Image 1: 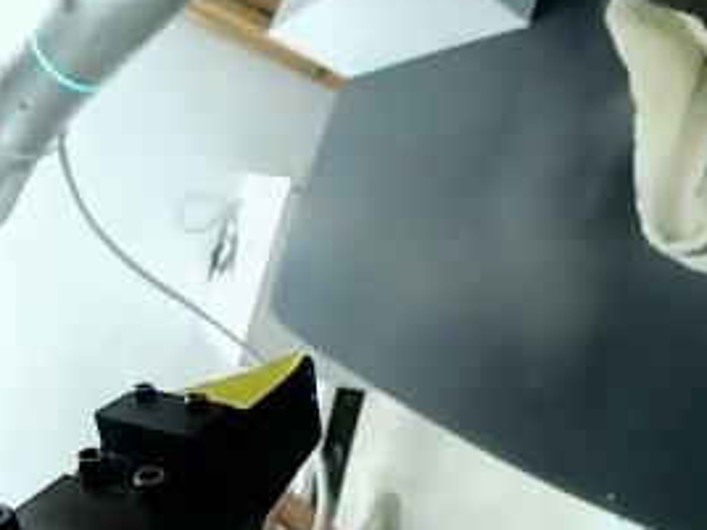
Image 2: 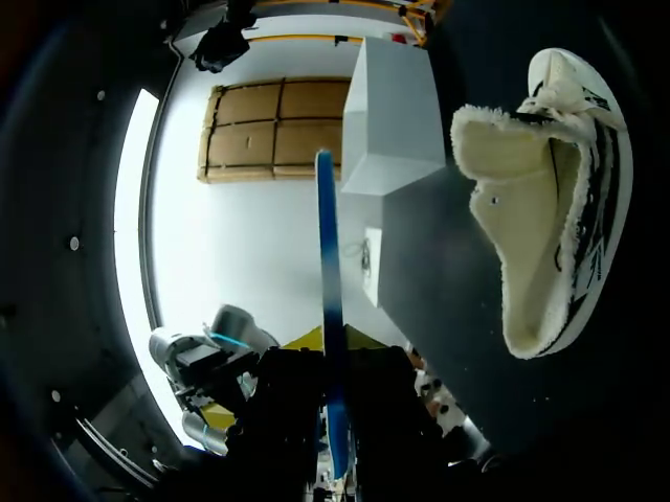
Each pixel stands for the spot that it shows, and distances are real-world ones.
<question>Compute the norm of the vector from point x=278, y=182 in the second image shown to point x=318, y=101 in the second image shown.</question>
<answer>~64.8 centimetres</answer>
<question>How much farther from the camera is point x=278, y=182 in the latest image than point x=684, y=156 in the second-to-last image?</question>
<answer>119.8 centimetres</answer>
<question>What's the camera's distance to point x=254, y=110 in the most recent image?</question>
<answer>~129.0 centimetres</answer>
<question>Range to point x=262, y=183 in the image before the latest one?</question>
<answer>~143.1 centimetres</answer>
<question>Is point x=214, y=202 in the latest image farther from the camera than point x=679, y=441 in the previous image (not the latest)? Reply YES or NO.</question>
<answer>YES</answer>
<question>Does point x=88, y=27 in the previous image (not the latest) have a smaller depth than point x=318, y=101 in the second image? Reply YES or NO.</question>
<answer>YES</answer>
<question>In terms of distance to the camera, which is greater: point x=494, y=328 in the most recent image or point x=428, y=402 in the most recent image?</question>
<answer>point x=428, y=402 in the most recent image</answer>
